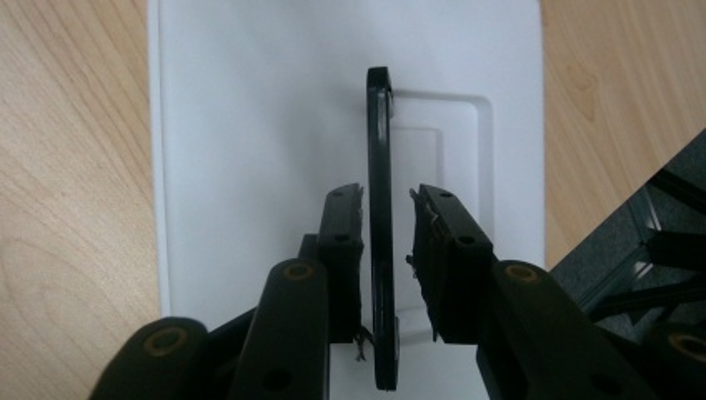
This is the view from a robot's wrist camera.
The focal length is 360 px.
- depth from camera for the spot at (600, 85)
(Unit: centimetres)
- 23.2 centimetres, roughly.
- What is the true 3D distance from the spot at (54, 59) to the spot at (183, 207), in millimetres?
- About 72 millimetres, straight-line.
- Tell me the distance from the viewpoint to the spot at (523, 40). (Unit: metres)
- Estimated at 0.180 metres.
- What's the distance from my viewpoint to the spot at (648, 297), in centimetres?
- Its depth is about 105.2 centimetres.
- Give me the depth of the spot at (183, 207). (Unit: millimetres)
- The spot at (183, 207) sits about 145 millimetres away.
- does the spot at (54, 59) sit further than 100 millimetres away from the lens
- Yes
